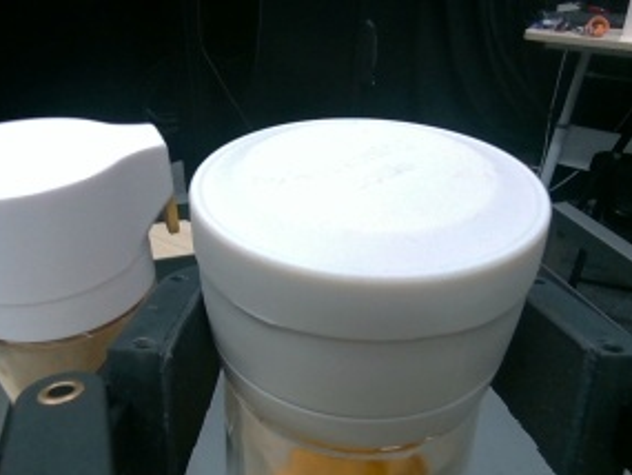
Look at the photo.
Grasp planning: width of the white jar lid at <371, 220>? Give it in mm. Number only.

48

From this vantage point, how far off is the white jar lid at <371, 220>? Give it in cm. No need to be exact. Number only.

7

